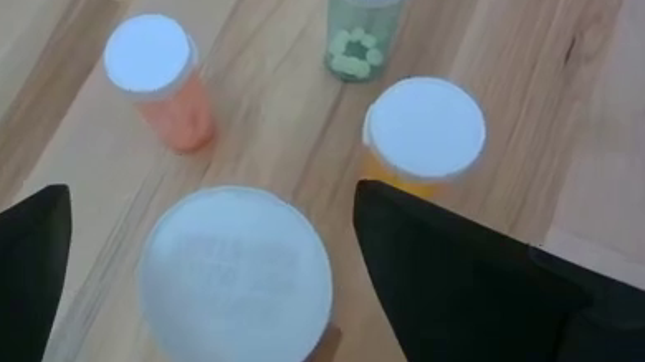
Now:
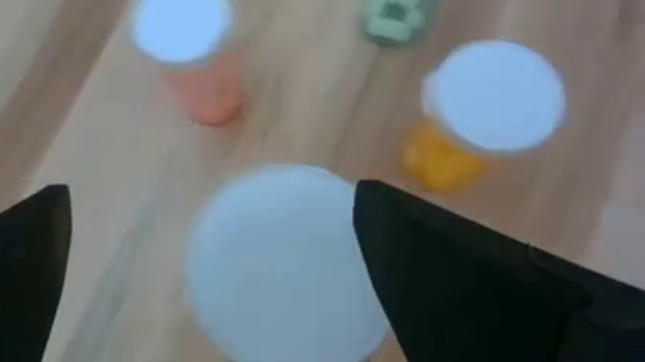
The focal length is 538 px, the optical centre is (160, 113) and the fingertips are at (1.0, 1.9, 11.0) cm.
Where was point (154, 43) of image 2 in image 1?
[121, 74]
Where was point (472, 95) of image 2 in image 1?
[403, 127]
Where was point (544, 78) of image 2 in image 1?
[469, 113]
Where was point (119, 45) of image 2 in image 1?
[98, 76]
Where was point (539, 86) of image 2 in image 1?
[464, 120]
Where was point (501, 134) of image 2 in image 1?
[429, 163]
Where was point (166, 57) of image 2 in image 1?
[131, 86]
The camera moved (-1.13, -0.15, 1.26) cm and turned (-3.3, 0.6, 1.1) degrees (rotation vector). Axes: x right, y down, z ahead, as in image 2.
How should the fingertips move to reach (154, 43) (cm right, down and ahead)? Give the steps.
Same point in image 1: (121, 74)
Lens distortion: small
Without the rotation = (121, 74) rotated by (3.3, -0.6, -1.1) degrees = (114, 43)
Disparity in x = 114 - 154 = -40 px
Pixels from centre = 114 - 160 = -46 px
Depth = (focal length * move right - pixels from centre * move ahead) / disparity = (538 * (-1.13) - (-46) * 1.26) / (-40) = (-607.94 - (-57.96)) / (-40) = -549.98 / (-40) = 13.7 cm
Right of the camera = (x - centre x) * depth / focal length = (154 - 160) * 13.7 / 538 = -0.2 cm
Down from the camera = (y - centre y) * depth / focal length = (43 - 113) * 13.7 / 538 = -1.8 cm
From the fingertips = (right, down, depth) - fingertips = (-0.2, -1.8, 13.7) - (1.0, 1.9, 11.0) = (-1.2, -3.7, 2.7) cm
Would closing now pinch that exact spot? no
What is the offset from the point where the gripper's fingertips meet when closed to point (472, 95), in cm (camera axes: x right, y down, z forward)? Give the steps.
Same point in image 1: (403, 127)
Lens distortion: small
Without the rotation = (403, 127) rotated by (3.3, -0.6, -1.1) degrees = (396, 91)
Disparity in x = 396 - 472 = -76 px
Pixels from centre = 396 - 160 = 236 px
Depth = (focal length * move right - pixels from centre * move ahead) / disparity = (538 * (-1.13) - 236 * 1.26) / (-76) = (-607.94 - 297.36) / (-76) = -905.3 / (-76) = 11.9 cm
Right of the camera = (x - centre x) * depth / focal length = (472 - 160) * 11.9 / 538 = 6.9 cm
Down from the camera = (y - centre y) * depth / focal length = (95 - 113) * 11.9 / 538 = -0.4 cm
From the fingertips = (right, down, depth) - fingertips = (6.9, -0.4, 11.9) - (1.0, 1.9, 11.0) = (5.9, -2.3, 0.9) cm
Would closing now pinch that exact spot? no
